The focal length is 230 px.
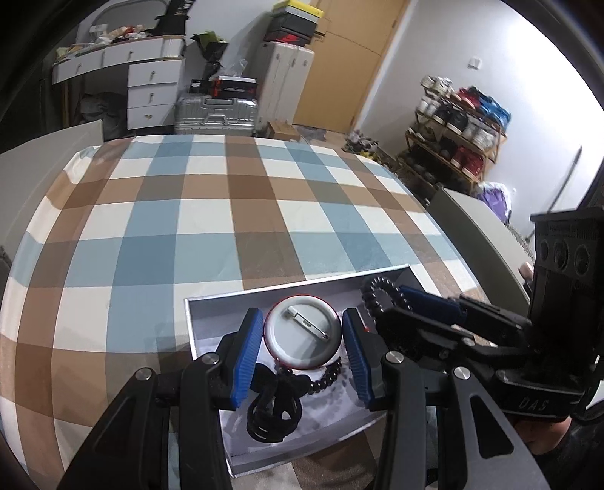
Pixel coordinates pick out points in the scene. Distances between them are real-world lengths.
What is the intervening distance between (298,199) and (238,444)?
0.299 m

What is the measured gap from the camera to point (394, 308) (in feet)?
0.372

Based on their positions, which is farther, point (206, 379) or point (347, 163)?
point (347, 163)

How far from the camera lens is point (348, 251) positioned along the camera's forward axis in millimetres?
280

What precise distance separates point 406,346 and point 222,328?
0.120 m

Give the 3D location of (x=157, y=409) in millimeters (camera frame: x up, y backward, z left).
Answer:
(-50, -53, 48)

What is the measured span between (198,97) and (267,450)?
140.2cm

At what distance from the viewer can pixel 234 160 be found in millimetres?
350

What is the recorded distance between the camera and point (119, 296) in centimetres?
15.5

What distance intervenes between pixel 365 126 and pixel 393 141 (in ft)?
1.483

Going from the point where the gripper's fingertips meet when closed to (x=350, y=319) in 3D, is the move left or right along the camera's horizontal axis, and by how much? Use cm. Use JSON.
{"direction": "right", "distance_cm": 2.3}

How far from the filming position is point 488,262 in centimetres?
37.6

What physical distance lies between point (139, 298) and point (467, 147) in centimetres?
168.2

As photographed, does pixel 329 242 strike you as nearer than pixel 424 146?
Yes

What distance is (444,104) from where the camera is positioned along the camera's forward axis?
104.9 cm

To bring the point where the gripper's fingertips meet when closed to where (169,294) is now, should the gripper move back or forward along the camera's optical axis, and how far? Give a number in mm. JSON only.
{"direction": "forward", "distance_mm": 45}

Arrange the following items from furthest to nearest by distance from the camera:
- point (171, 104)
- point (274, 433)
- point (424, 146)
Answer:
point (424, 146), point (171, 104), point (274, 433)

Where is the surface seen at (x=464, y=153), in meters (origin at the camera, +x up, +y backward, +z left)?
(0.647, -1.071, -1.000)

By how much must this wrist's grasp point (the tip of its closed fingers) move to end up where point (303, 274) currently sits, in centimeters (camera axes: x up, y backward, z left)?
(1.8, -10.6, -0.1)

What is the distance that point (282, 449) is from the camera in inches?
4.51

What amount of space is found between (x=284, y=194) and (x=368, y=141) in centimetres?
192.5

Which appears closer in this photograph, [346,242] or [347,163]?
[346,242]

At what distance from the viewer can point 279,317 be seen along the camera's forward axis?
0.387ft

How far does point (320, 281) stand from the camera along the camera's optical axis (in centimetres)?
15.1

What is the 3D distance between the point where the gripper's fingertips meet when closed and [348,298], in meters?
0.074

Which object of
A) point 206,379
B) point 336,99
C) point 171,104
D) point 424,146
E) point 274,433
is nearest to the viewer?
point 206,379

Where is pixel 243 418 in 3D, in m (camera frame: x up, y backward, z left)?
(-0.112, -0.130, 0.041)
